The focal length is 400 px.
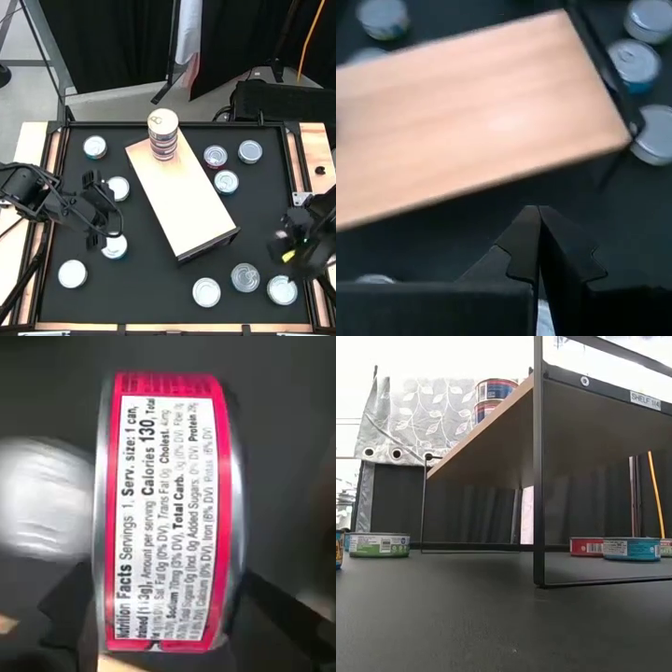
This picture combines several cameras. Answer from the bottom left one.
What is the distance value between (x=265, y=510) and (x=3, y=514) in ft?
0.642

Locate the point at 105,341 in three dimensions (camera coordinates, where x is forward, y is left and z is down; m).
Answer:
(0.276, 0.044, -0.114)

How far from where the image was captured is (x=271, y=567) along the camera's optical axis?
1.028 feet

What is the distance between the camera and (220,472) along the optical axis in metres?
0.085

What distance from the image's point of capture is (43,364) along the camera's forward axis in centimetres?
28.2

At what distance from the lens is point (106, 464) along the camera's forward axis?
83mm

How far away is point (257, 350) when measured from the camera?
0.275 metres

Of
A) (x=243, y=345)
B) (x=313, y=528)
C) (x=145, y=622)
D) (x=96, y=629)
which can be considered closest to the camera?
(x=96, y=629)

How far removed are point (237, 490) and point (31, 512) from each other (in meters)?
0.227

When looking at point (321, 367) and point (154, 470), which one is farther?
point (321, 367)

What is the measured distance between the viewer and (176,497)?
0.270ft

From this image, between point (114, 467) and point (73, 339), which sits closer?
point (114, 467)

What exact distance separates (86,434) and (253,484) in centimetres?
13.0

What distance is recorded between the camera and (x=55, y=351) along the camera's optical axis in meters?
0.279

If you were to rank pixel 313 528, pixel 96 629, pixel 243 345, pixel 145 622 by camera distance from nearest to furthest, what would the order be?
pixel 96 629 < pixel 145 622 < pixel 243 345 < pixel 313 528

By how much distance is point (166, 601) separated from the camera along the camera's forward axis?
85 millimetres

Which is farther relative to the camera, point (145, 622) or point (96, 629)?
point (145, 622)

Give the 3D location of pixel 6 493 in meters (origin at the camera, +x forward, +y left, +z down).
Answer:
(0.280, 0.118, -0.007)

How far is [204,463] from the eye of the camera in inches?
3.33

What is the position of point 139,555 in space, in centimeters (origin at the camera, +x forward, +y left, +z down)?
(8.2, 0.6, 1.1)

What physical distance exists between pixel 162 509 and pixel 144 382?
33mm

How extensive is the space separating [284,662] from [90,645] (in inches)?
1.30
